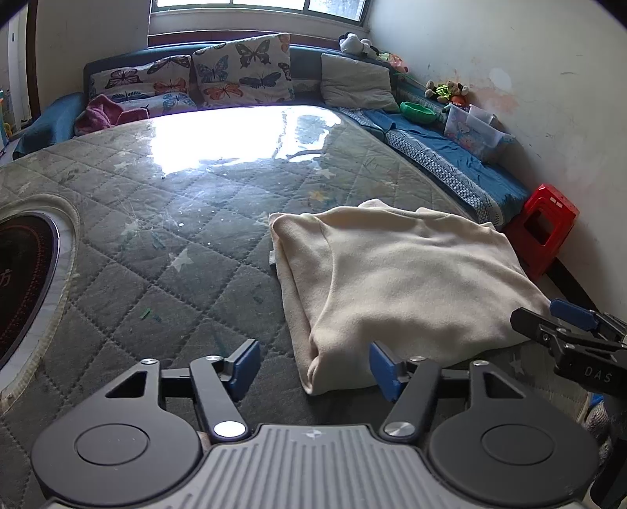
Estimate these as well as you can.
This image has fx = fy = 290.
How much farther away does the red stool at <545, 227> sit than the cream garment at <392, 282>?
about 1.072 m
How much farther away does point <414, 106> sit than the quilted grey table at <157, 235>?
about 1.553 m
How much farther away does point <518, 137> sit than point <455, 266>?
about 1.193 m
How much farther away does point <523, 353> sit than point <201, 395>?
about 0.151 m
